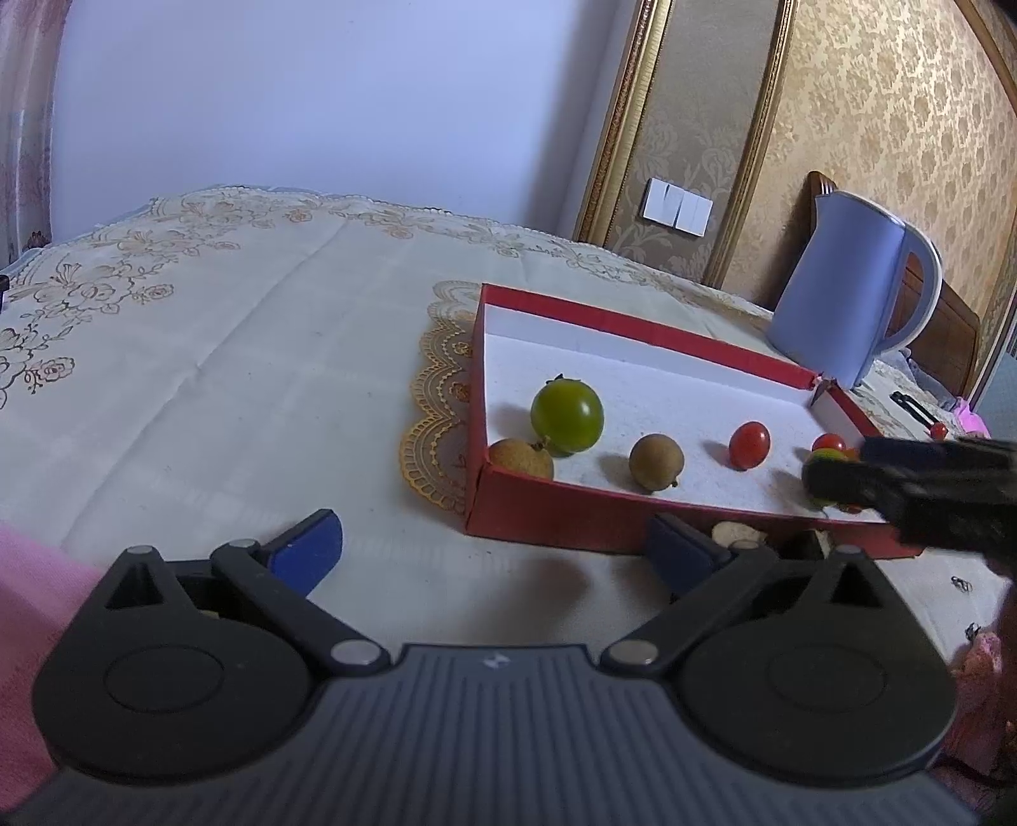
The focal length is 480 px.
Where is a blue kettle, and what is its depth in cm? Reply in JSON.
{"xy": [831, 316], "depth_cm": 45.4}
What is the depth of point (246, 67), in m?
0.658
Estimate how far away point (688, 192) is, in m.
0.895
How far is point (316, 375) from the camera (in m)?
0.234
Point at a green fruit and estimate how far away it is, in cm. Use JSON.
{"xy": [566, 411], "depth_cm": 21.1}
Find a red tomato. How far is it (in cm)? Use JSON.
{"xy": [750, 443], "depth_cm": 24.3}
